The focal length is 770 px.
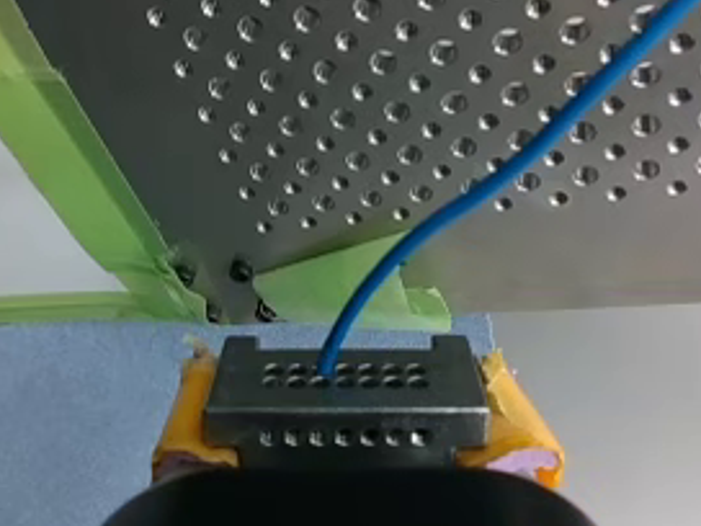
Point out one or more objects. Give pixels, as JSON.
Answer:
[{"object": "perforated table", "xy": [686, 24]}, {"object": "blue cable", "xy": [503, 179]}]

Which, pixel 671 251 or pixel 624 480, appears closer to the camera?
pixel 671 251

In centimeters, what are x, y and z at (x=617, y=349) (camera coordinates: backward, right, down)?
(-41.1, 14.0, 4.5)

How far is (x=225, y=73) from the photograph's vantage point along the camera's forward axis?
274 millimetres

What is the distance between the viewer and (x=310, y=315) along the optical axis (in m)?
0.368

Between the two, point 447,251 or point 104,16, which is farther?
point 447,251

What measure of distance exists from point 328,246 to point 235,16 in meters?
0.113

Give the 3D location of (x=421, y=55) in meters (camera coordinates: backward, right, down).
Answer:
(-0.257, 0.023, -0.068)

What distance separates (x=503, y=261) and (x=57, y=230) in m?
0.206

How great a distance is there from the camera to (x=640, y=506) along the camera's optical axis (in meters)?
0.534

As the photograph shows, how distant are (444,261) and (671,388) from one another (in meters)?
0.175

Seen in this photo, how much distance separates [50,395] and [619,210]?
356mm

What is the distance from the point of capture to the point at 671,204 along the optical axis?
29.1cm

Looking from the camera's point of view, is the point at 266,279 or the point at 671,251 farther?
the point at 266,279

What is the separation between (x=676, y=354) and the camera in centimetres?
40.2

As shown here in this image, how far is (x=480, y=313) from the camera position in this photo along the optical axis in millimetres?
359

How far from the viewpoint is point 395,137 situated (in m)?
0.285

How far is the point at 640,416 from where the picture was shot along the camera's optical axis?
45.1cm
